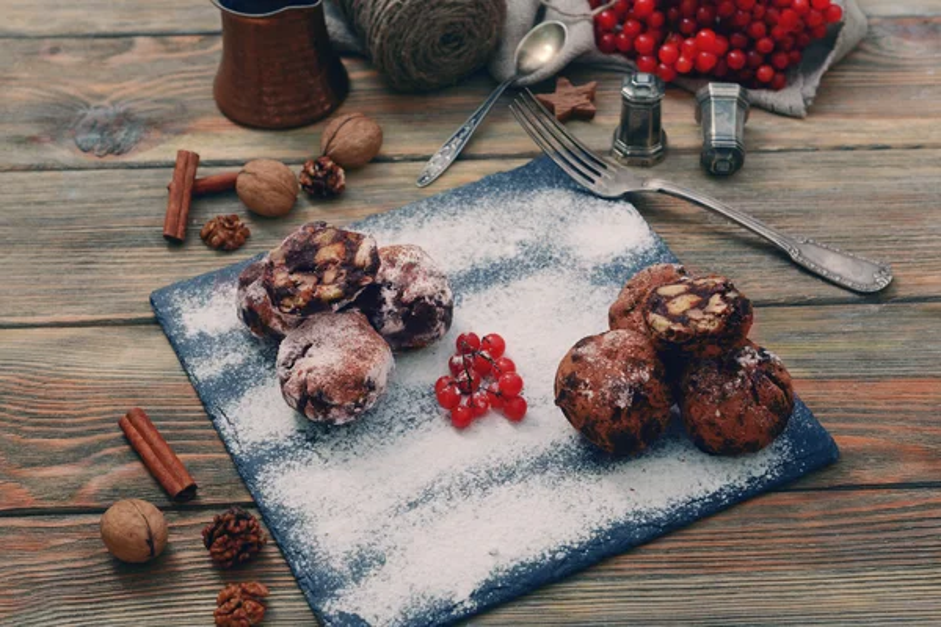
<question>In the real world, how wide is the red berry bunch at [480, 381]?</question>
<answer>3.7 cm</answer>
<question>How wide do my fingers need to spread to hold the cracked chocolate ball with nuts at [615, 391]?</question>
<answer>5.2 cm</answer>
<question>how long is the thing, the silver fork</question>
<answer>20.8 cm</answer>
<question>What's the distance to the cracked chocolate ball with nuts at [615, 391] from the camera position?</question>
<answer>69.2 cm</answer>
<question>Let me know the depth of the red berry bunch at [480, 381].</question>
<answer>74.9 cm</answer>
